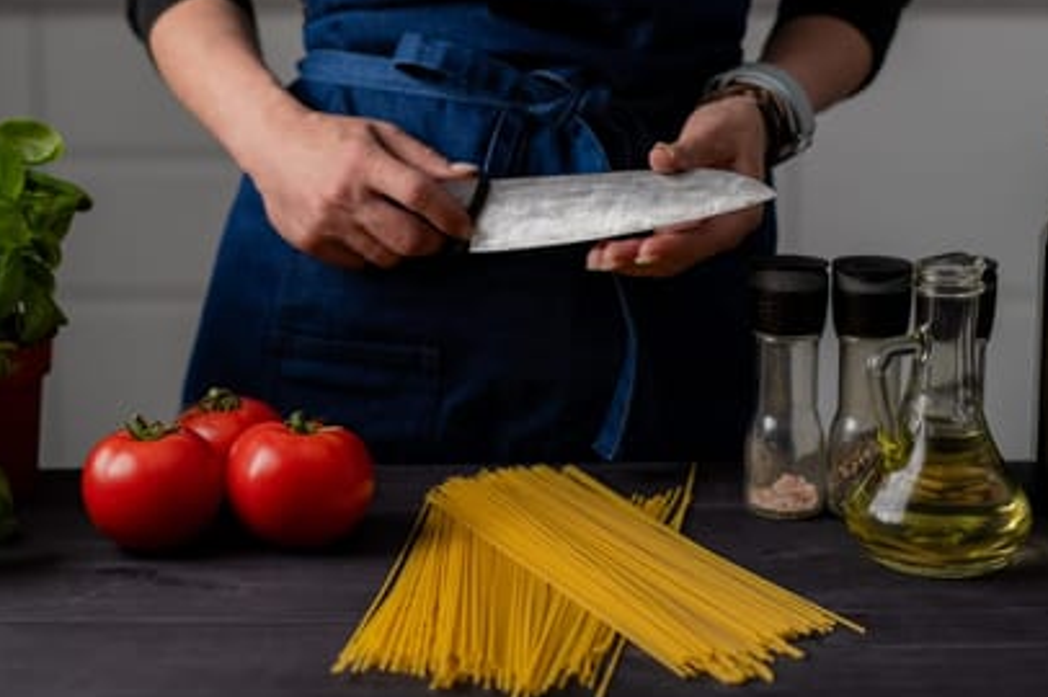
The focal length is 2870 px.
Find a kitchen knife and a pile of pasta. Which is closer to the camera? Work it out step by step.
Kitchen knife: pixel (597, 205), depth ≈ 177.2 cm
Pile of pasta: pixel (566, 589), depth ≈ 155.1 cm
Compare the depths: 155.1 < 177.2
Closer: pile of pasta
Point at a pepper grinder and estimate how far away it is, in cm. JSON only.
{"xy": [788, 391], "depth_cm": 168.5}
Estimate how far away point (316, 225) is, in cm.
188.3
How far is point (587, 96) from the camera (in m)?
1.950
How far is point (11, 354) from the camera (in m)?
1.731
